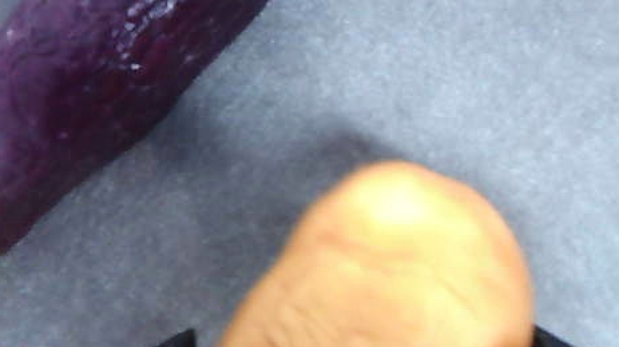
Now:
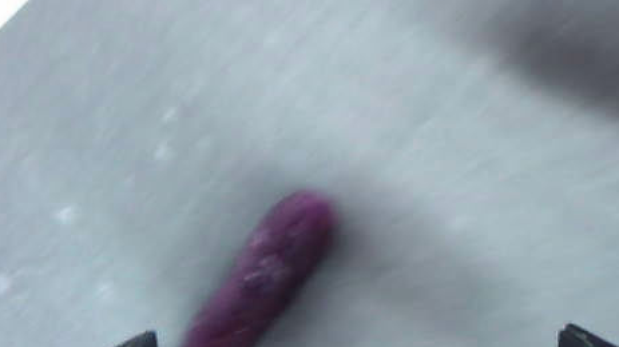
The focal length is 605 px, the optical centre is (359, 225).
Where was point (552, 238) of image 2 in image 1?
out of view
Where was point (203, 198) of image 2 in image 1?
out of view
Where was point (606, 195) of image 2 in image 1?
out of view
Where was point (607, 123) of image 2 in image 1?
out of view
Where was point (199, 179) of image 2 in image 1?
out of view
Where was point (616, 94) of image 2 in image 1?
out of view
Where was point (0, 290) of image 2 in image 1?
out of view
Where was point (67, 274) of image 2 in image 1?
out of view
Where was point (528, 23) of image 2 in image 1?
out of view
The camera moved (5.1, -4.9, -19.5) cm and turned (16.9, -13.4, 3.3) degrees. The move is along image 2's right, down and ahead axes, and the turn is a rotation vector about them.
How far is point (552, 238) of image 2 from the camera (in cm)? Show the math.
In image 1: out of view, so can't triangulate
Depth ≈ 34.6 cm
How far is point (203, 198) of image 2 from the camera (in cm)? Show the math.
In image 1: out of view, so can't triangulate
Depth ≈ 41.7 cm
